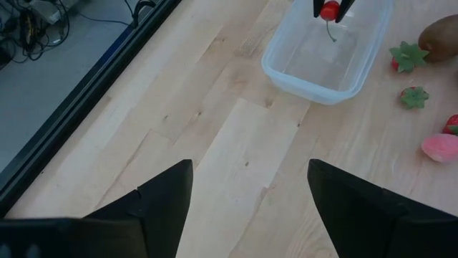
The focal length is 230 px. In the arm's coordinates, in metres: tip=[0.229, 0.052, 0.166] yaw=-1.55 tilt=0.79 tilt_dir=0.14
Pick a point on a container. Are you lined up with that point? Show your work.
Container: at (317, 67)
Where the gripper would land if lowered vertically: (259, 212)
Offset right in the picture ≈ 0.094 m
Offset up in the picture ≈ 0.195 m
Picture right, in the arm's axes = (cos(yaw), sin(yaw)) = (cos(-1.55), sin(-1.55)) = (0.021, -1.000)
Picture up, in the arm's axes = (-sin(yaw), cos(yaw)) = (1.000, 0.021)
Move = offset right * picture right + offset up * picture up = 0.094 * (0.021, -1.000) + 0.195 * (1.000, 0.021) = (0.197, -0.090) m
Goal = tip + move = (0.229, 0.052) + (0.197, -0.090) = (0.426, -0.038) m
Length of the move = sqrt(0.197^2 + (-0.090)^2) = 0.217 m
Lined up (within 0.02 m)? 0.217 >= 0.02, so no
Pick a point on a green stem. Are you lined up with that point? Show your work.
Green stem: at (331, 36)
Where the gripper would land if lowered vertically: (259, 212)
Offset right in the picture ≈ 0.124 m
Offset up in the picture ≈ 0.249 m
Picture right, in the arm's axes = (cos(yaw), sin(yaw)) = (cos(-1.55), sin(-1.55)) = (0.021, -1.000)
Picture up, in the arm's axes = (-sin(yaw), cos(yaw)) = (1.000, 0.021)
Move = offset right * picture right + offset up * picture up = 0.124 * (0.021, -1.000) + 0.249 * (1.000, 0.021) = (0.252, -0.119) m
Goal = tip + move = (0.229, 0.052) + (0.252, -0.119) = (0.481, -0.067) m
Length of the move = sqrt(0.252^2 + (-0.119)^2) = 0.279 m
Lined up (within 0.02 m)? 0.279 >= 0.02, so no
